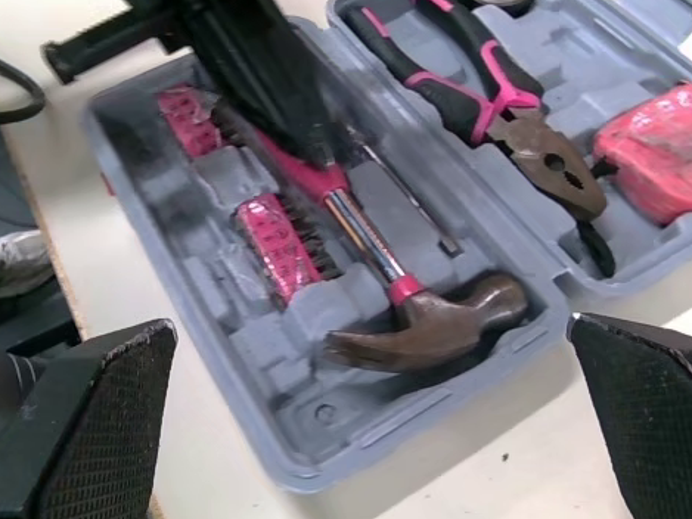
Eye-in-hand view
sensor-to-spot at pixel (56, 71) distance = 7.9 inches.
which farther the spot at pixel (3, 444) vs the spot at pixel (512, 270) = The spot at pixel (512, 270).
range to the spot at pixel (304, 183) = 9.3 inches.
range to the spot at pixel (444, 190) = 9.3 inches.
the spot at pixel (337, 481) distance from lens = 6.9 inches.
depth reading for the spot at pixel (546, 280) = 8.3 inches.
